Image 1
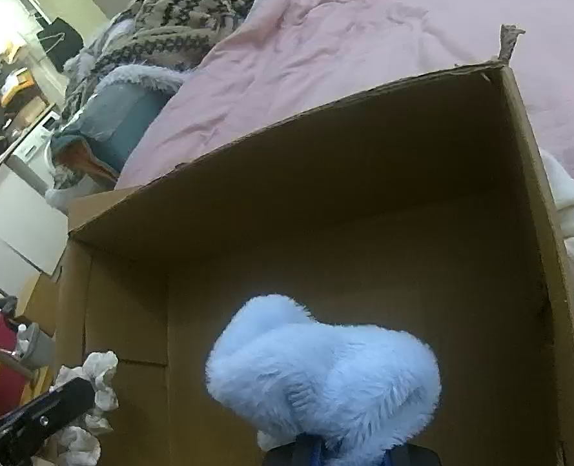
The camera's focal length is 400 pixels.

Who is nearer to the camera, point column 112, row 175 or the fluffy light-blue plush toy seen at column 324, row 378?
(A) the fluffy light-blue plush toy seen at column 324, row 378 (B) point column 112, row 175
(A) the fluffy light-blue plush toy seen at column 324, row 378
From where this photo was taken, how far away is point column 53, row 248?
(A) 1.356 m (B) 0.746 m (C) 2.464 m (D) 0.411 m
(C) 2.464 m
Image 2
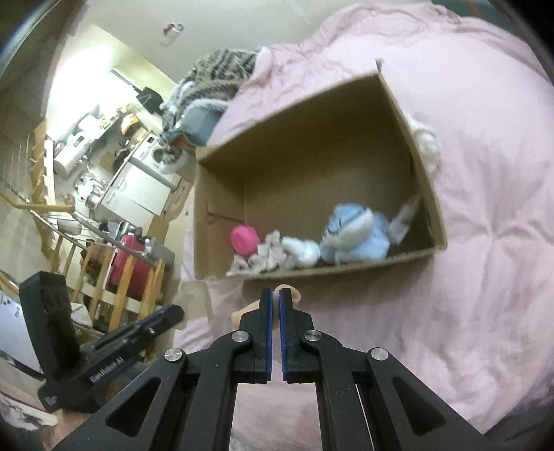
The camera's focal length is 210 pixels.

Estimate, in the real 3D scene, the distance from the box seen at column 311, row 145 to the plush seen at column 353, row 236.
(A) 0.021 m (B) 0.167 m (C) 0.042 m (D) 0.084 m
(B) 0.167 m
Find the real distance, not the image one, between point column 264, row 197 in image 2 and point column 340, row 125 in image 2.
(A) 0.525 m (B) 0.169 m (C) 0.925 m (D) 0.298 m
(B) 0.169 m
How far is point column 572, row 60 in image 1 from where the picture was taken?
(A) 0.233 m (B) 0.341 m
(B) 0.341 m
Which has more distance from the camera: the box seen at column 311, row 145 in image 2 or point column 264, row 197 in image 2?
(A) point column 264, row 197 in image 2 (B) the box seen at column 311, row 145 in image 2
(A) point column 264, row 197 in image 2
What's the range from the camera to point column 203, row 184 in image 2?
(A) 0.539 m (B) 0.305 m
(B) 0.305 m
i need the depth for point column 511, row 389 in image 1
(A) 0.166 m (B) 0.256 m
(A) 0.166 m
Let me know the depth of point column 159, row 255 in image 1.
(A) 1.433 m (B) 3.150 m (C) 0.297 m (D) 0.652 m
(C) 0.297 m
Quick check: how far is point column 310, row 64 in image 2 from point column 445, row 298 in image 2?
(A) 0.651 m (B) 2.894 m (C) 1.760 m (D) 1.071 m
(D) 1.071 m
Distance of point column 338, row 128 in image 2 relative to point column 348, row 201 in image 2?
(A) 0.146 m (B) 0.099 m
(B) 0.099 m
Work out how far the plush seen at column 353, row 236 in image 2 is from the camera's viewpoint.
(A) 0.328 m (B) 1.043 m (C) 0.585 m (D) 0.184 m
(D) 0.184 m
